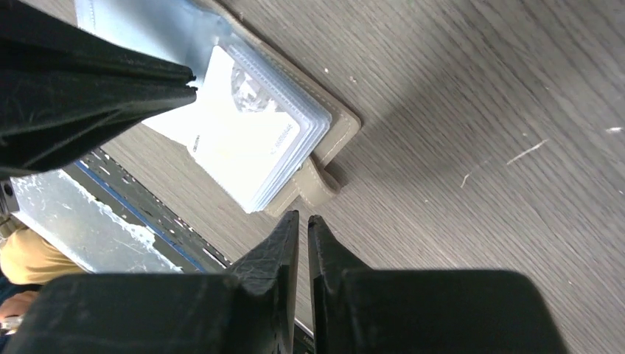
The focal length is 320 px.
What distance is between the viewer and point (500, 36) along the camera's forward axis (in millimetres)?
102

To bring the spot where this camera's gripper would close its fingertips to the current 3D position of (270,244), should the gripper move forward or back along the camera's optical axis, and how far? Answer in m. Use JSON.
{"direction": "back", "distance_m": 0.047}

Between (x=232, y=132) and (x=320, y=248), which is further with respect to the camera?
(x=232, y=132)

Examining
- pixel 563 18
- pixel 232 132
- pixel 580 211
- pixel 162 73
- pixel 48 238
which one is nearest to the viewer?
pixel 563 18

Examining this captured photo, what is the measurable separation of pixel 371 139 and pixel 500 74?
0.058 meters

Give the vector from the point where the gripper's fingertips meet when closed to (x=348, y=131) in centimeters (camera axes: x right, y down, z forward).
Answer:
(2.2, -4.1, 0.2)

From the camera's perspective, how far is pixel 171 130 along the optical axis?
0.198m

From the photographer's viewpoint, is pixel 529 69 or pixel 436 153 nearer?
pixel 529 69

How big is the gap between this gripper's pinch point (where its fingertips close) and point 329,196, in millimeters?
27

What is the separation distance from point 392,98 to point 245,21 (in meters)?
0.073

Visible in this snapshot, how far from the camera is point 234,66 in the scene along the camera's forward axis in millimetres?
140

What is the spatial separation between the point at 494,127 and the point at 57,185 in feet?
1.577

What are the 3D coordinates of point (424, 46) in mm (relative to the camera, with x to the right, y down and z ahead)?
(41, -48, 114)

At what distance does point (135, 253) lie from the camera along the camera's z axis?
1.409 feet

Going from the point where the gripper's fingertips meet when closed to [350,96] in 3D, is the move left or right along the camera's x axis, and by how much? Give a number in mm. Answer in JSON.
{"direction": "right", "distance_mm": 21}

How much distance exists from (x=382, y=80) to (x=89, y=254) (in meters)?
0.637

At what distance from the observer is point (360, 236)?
197 mm

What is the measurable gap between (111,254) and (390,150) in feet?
1.683

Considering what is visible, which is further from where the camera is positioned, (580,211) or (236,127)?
(236,127)

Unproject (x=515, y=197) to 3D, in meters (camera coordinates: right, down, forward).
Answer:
(0.088, 0.007, 0.134)

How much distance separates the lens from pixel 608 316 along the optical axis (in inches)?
5.90

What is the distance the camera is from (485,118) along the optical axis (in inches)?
4.71

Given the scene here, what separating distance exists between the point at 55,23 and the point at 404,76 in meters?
0.127

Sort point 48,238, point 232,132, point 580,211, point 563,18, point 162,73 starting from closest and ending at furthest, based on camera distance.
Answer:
point 563,18 → point 580,211 → point 162,73 → point 232,132 → point 48,238

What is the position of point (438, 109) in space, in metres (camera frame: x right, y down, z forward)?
(0.052, -0.028, 0.126)

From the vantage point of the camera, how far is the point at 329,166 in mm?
172

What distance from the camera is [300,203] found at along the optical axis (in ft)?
0.670
